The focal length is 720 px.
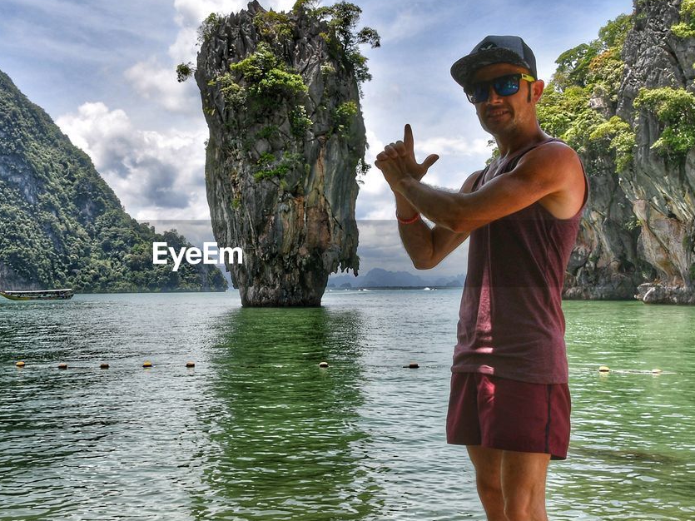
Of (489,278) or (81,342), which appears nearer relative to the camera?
(489,278)

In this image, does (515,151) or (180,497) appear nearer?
(515,151)

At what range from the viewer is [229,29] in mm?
54576

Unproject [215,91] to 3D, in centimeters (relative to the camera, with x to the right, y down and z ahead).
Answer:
(-1010, -1292, 5405)

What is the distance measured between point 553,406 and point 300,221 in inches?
1989

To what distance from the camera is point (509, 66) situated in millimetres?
2639

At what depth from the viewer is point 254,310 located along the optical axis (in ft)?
167

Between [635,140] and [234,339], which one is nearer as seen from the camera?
[234,339]

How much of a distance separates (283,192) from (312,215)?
3208 millimetres

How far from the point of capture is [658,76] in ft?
169

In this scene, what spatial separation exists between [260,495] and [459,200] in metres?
4.47

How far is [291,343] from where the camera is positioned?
22.8m

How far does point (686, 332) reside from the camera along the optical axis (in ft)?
86.1

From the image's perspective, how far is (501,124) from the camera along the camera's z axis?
2.70 meters

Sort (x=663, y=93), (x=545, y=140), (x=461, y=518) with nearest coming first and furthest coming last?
(x=545, y=140), (x=461, y=518), (x=663, y=93)

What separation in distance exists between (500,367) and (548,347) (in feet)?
0.57

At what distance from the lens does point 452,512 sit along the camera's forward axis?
5781 mm

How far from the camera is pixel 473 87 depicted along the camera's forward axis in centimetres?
272

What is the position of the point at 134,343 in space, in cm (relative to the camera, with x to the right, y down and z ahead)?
(-749, 291, 2478)

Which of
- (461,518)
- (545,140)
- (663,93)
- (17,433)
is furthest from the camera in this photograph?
(663,93)

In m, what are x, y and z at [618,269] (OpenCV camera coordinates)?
(24.97, 0.79, 68.72)

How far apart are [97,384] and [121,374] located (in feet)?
4.77

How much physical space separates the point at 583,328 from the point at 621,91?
105ft
